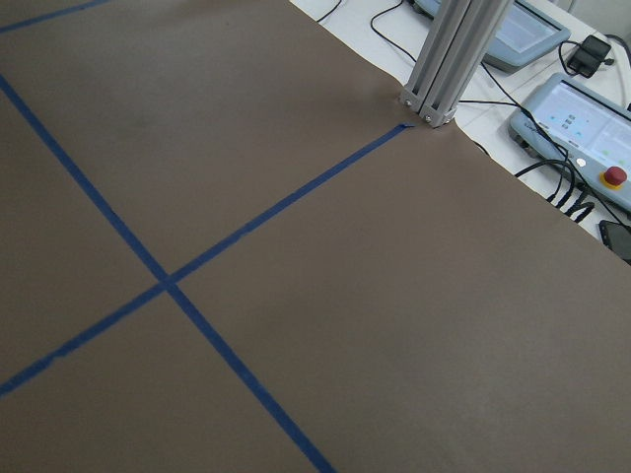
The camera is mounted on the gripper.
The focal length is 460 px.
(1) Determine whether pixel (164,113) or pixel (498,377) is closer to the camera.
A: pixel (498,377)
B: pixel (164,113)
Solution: A
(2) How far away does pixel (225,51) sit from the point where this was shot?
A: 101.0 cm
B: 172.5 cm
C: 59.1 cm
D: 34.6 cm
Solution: C
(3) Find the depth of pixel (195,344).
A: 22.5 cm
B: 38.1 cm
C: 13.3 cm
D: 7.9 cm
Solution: B
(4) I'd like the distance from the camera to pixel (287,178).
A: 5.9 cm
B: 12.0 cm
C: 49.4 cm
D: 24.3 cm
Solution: C
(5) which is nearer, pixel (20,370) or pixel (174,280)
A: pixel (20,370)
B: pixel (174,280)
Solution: A
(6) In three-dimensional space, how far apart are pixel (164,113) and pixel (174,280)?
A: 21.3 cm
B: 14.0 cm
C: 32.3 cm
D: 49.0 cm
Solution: A
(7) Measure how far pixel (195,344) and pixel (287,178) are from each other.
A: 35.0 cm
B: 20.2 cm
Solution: B
